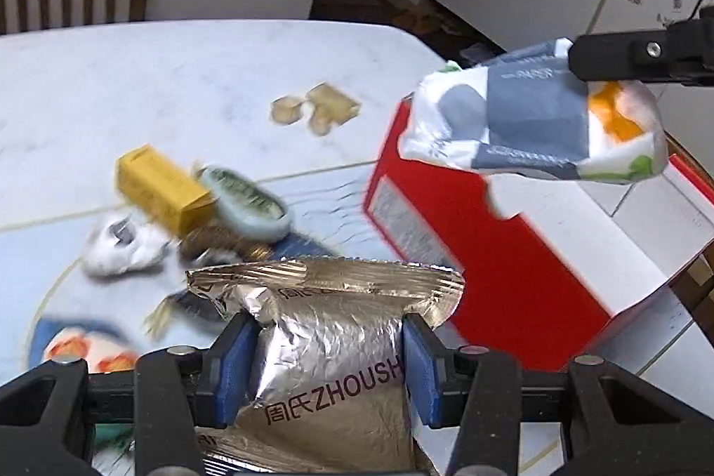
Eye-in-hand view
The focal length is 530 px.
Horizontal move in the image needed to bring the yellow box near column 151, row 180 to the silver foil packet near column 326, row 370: right.
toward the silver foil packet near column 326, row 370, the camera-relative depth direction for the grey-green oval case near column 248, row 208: closer
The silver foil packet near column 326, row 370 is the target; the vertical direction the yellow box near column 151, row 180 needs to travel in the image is down.
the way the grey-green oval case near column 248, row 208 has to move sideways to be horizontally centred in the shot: right.
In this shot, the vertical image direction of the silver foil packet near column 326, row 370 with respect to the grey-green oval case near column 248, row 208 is down.
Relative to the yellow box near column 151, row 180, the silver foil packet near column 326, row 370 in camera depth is closer.
